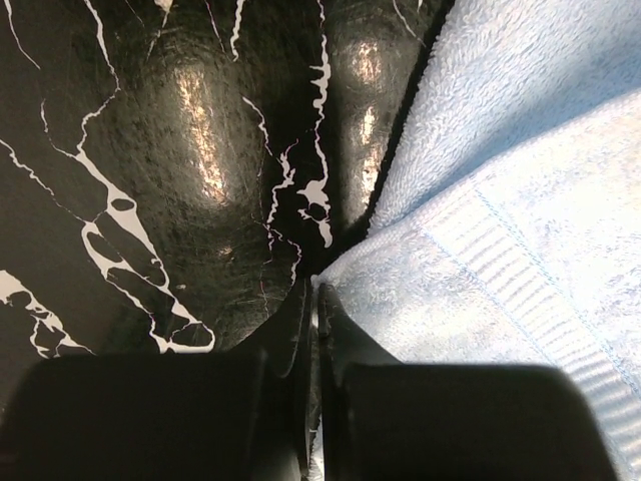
Operator: Find the depth of the spot at (594, 271). Report lengths in mm. No need to be exact.
Robot: 143 mm
Operator: Range to the spot at (200, 33)? Report lengths in mm. No need to be exact.
Robot: 110 mm
Operator: From the viewpoint of this shot, is the spot at (583, 25) under 61 mm away? Write 1 for yes and 0 for no.
Robot: 0
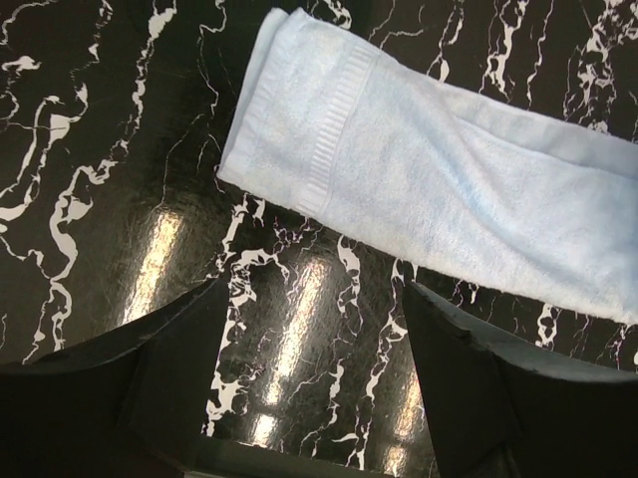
Operator: Find the depth of the spot at (198, 111). Report lengths in mm. No need to be exact.
Robot: 306 mm
Operator: Range to the spot at (25, 121)? Report lengths in mm. No need to be exact.
Robot: 279 mm
Operator: From the viewpoint of this shot, is the spot at (302, 122) under 440 mm away? Write 1 for yes and 0 for no.
Robot: 1
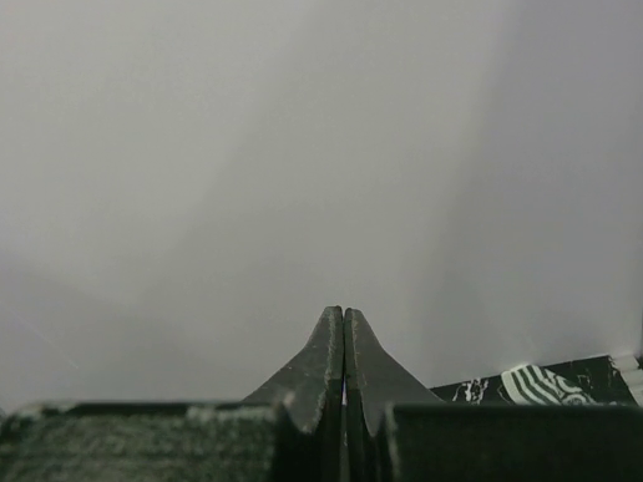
Operator: Find the depth of the spot at (213, 35). Report lengths in mm. No need to be exact.
Robot: 566 mm
Operator: Range to the spot at (33, 269)? Report lengths in mm. No need to be exact.
Robot: 766 mm
Operator: From the viewpoint of this shot, is the spot at (294, 269) under 1000 mm away? Write 1 for yes and 0 for no.
Robot: 1
